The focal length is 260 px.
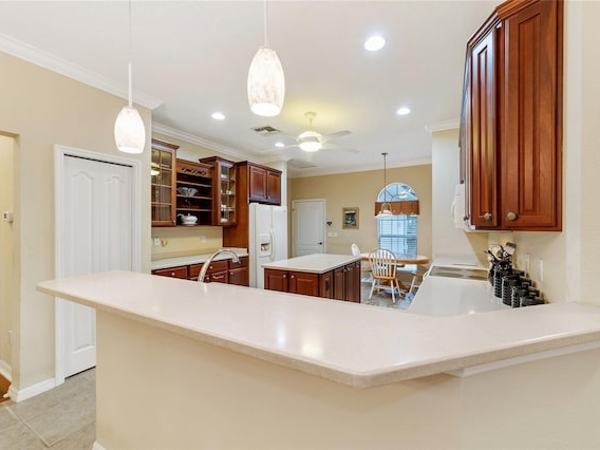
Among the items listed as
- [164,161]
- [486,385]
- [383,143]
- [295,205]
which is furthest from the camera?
[295,205]

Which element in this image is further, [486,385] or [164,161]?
[164,161]

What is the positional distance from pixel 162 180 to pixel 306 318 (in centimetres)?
355

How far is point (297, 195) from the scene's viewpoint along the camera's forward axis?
735 cm

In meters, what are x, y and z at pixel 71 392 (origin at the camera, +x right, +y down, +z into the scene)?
(-1.90, 1.40, 2.32)

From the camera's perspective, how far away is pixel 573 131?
0.88m

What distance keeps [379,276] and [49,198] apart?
174 inches

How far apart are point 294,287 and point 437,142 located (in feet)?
9.58

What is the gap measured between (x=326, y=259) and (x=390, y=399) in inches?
121

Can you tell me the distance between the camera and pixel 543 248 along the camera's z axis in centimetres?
127

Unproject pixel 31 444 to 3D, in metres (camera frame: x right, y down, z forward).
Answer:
(-1.71, 1.40, 1.79)

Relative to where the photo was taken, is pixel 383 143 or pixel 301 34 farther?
pixel 383 143

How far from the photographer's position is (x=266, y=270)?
3363 mm

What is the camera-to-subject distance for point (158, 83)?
2744 mm

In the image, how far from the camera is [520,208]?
3.45 ft

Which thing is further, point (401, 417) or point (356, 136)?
point (356, 136)

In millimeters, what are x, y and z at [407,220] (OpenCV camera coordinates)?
(2508, -112, 5969)

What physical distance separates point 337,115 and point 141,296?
309 cm

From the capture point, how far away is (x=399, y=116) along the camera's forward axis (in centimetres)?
344

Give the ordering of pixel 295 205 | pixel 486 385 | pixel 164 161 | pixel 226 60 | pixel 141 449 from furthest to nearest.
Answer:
pixel 295 205
pixel 164 161
pixel 226 60
pixel 141 449
pixel 486 385

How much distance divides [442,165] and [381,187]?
246 cm

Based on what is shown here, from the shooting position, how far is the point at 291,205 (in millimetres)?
7351

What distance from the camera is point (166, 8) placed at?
1.77 metres
